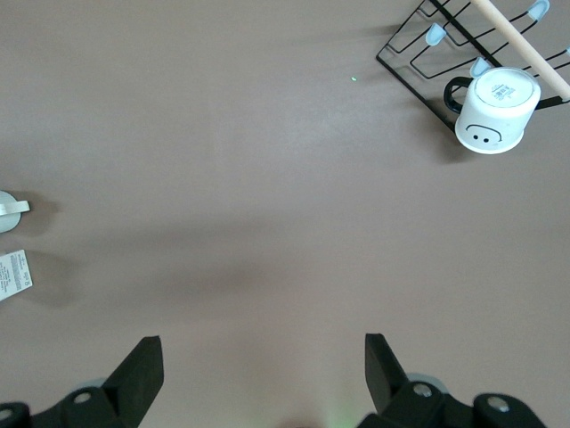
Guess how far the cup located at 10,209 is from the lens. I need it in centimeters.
56.6 centimeters.
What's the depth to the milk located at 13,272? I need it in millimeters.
621 millimeters.
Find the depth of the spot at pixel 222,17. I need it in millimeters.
573 millimeters.
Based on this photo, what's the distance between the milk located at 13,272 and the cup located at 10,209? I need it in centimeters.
13.1 centimeters.
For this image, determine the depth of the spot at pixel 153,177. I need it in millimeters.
615 millimeters.
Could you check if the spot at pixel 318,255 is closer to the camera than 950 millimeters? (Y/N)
Y.
